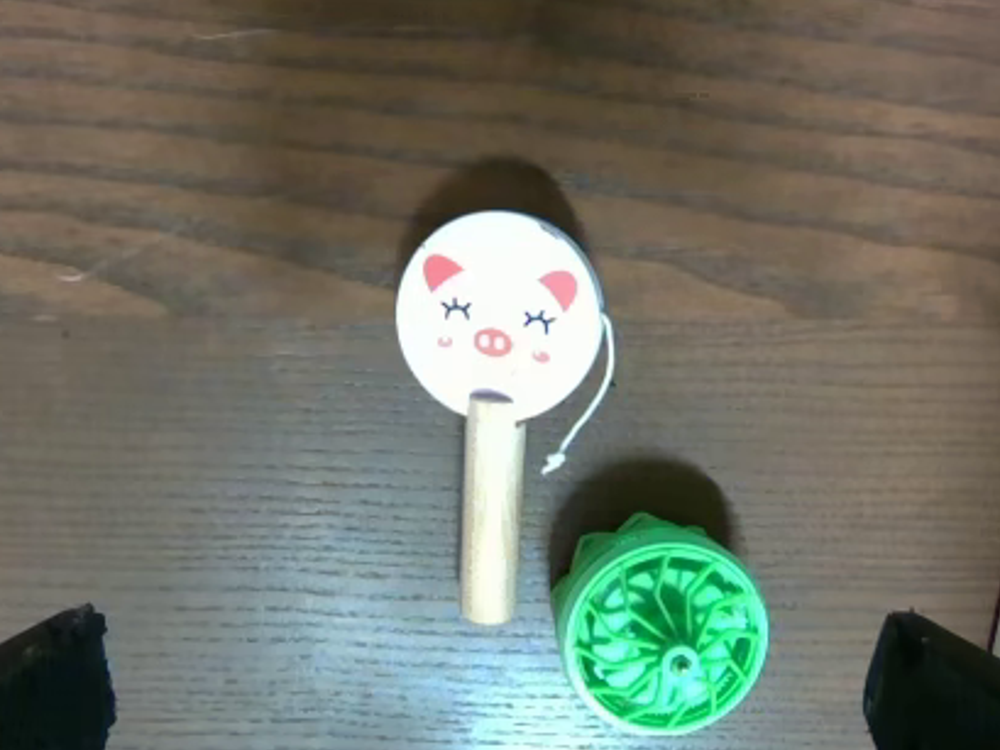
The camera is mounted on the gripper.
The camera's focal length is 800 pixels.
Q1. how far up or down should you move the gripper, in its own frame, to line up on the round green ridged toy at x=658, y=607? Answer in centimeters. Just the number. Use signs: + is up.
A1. -6.2

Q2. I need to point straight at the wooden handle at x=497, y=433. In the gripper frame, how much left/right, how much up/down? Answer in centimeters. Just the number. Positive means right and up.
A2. [0.5, -2.4]

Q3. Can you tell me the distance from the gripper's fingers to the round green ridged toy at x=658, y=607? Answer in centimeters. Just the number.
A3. 10.8

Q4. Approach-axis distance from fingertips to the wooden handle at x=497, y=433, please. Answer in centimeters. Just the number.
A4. 9.5

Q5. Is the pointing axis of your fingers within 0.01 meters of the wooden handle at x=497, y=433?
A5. No.

